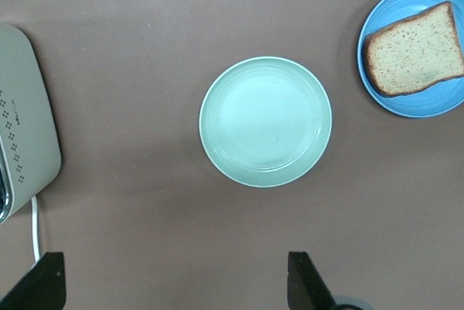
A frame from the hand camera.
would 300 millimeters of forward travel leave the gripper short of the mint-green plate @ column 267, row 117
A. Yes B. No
A
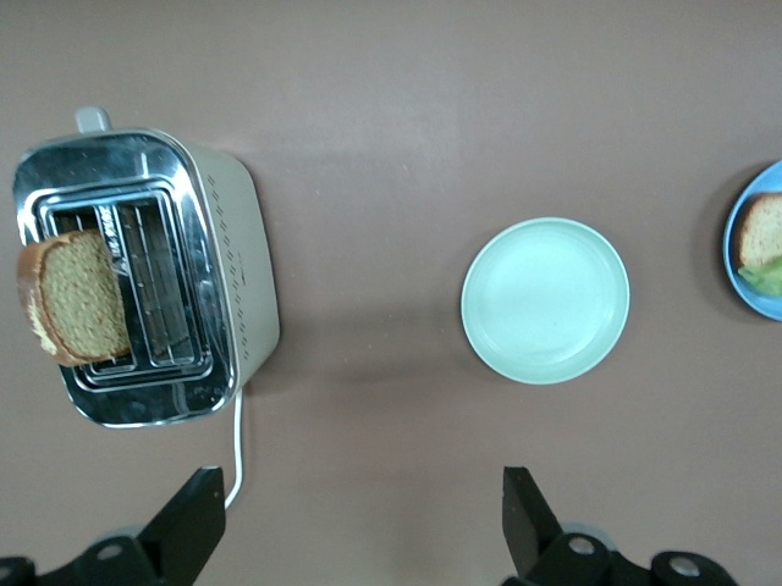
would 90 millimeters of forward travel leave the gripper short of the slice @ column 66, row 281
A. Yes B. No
A
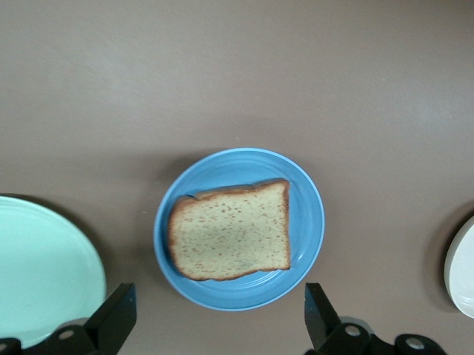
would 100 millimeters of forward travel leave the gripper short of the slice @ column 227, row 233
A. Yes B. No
A
